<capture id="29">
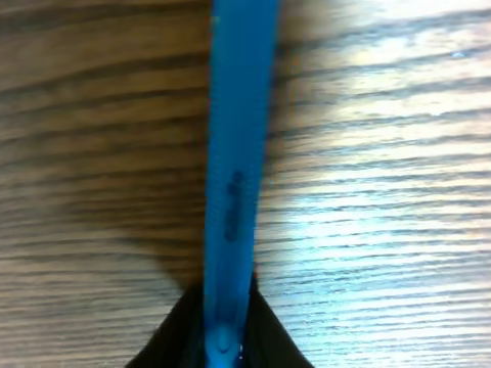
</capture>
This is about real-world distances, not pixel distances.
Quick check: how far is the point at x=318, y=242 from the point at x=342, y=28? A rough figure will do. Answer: 2 inches.
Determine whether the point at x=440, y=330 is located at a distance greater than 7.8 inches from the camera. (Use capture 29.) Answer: No.
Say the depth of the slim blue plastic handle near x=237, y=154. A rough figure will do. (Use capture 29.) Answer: 3 inches.
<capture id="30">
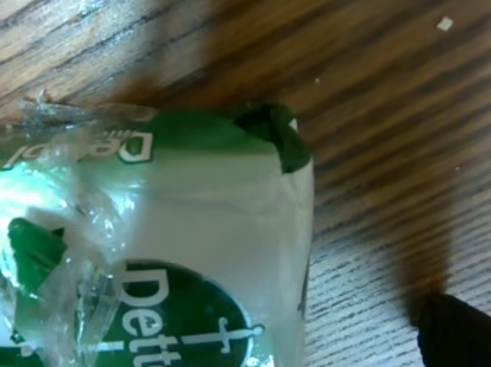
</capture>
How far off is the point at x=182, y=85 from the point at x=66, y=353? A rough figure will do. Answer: 2 inches.
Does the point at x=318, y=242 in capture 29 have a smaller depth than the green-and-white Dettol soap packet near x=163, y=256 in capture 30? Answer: No.
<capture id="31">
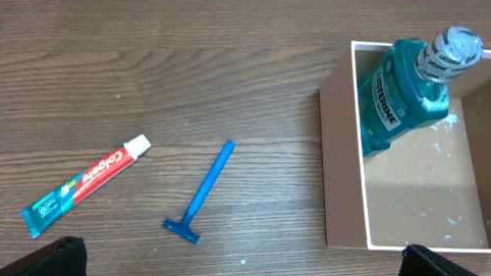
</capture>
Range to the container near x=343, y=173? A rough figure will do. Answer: 12 inches.
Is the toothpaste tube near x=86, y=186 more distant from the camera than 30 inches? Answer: No.
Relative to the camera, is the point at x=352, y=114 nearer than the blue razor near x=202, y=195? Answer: Yes.
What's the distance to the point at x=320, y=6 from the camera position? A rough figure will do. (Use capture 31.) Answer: 18 inches.
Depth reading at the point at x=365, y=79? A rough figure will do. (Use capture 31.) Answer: 14 inches.
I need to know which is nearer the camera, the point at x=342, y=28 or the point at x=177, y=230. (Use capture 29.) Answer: The point at x=342, y=28.
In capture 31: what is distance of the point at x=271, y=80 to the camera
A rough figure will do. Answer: 16 inches.
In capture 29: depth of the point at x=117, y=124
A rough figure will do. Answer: 3 inches.
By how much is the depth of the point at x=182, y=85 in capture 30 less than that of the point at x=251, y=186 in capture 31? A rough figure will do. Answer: 11 inches.
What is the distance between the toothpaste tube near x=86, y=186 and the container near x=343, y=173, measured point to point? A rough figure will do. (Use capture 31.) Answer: 10 inches.
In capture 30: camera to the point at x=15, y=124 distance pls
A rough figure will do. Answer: 3 inches.
